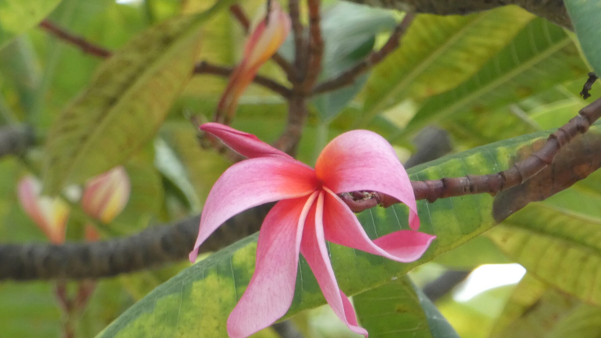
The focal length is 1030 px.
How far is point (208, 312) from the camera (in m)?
0.380
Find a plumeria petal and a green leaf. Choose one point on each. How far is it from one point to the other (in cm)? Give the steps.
Plumeria petal: pixel (272, 269), depth ≈ 31.0 cm
Green leaf: pixel (356, 273), depth ≈ 38.3 cm
Gap across the image ≈ 2.2 cm
Depth gap = 38.3 − 31.0 = 7.3 cm
Total distance = √(gap across the image² + depth gap²) = √(2.2² + 7.3²) = 7.6 cm
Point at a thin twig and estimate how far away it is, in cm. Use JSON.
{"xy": [498, 177], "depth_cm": 33.9}
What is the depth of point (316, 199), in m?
0.312
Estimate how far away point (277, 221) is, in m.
0.314
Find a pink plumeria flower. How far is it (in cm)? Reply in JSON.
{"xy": [306, 218], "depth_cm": 31.1}
